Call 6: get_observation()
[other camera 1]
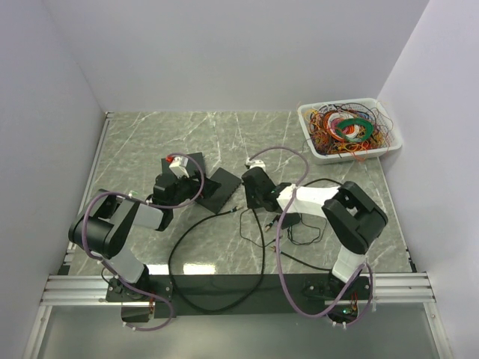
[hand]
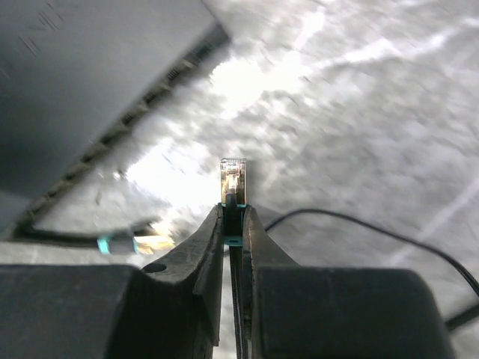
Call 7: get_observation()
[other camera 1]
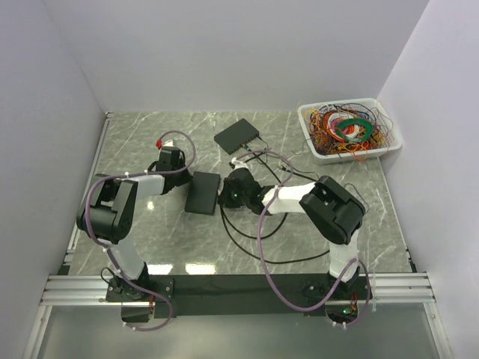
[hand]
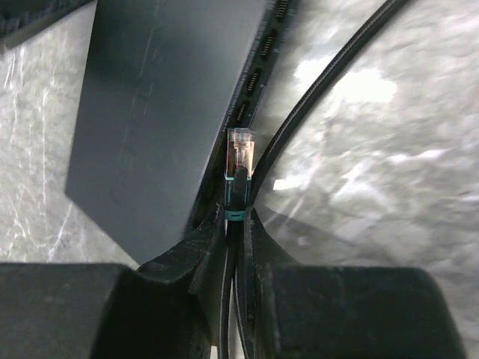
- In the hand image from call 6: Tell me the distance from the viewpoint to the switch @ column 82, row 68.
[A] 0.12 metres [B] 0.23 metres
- A
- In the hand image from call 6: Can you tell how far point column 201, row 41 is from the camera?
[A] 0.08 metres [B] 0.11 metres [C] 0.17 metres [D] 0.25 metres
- B
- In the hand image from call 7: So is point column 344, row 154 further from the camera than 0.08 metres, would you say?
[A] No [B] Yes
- B
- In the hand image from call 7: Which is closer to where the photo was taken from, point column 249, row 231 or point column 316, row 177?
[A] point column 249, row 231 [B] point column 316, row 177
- A
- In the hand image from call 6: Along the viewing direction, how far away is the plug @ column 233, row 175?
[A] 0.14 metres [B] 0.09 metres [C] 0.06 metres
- A
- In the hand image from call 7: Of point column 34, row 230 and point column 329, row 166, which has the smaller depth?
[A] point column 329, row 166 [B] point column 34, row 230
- A
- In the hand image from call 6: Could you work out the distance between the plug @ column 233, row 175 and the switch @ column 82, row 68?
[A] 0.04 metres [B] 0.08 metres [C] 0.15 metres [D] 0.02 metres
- B
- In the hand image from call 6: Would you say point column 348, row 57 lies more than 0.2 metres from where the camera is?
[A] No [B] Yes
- A
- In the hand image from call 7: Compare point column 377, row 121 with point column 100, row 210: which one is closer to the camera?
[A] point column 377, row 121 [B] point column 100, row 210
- A
